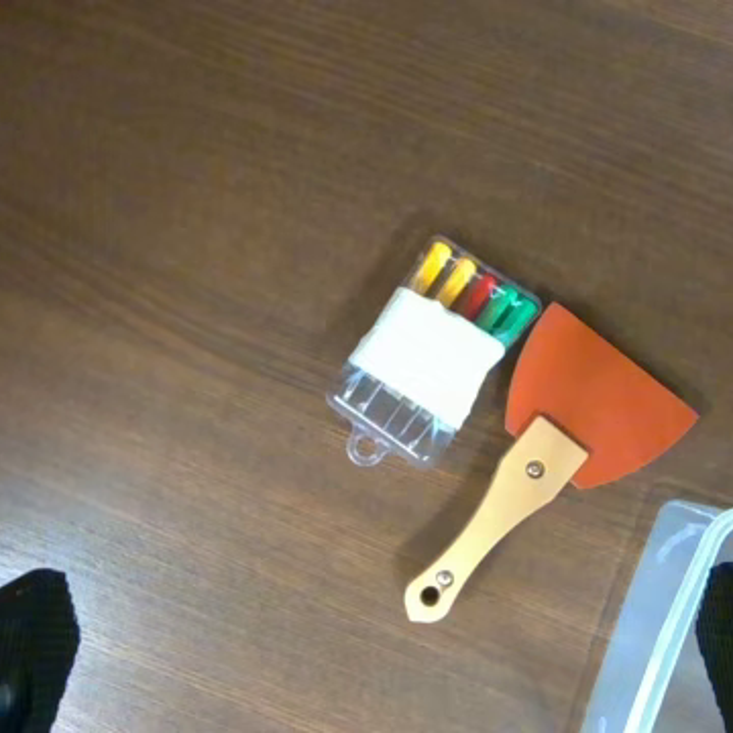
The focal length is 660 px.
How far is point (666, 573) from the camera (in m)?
0.360
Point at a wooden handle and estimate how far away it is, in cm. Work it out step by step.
Location: (546, 457)
Endpoints: (410, 618), (564, 434)
Size in pixels = sqrt((564 - 410)^2 + (618 - 434)^2) = 240 px
Real size ≈ 12.9 cm
Distance = focal length * real size / size in pixels = 660 * 12.9 / 240 = 35.5 cm
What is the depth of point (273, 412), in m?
0.383
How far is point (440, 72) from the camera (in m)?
0.386
